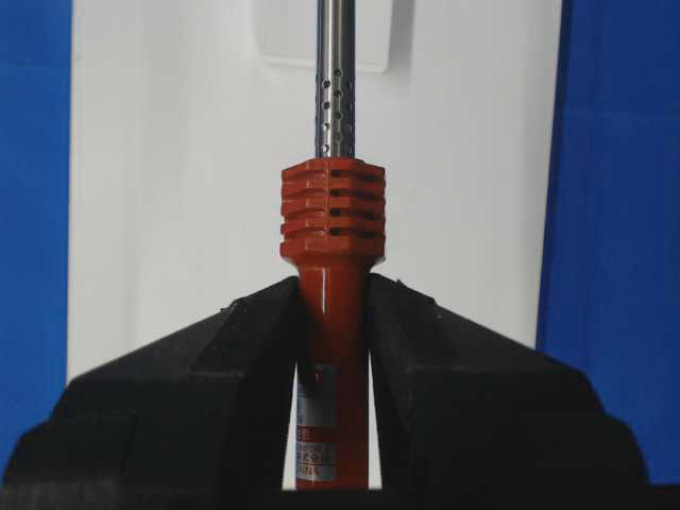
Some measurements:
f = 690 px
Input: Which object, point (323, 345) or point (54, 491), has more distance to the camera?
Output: Of point (323, 345) and point (54, 491), the more distant from the viewpoint is point (323, 345).
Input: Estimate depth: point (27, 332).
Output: The camera is separated from point (27, 332) by 12.3 inches.
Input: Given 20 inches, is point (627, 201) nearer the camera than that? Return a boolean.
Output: true
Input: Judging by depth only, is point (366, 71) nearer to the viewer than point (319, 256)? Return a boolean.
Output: false
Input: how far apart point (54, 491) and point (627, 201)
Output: A straight line from point (54, 491) to point (627, 201) would be 13.2 inches long.
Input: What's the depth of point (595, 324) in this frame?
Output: The distance between the lens and point (595, 324) is 13.9 inches.
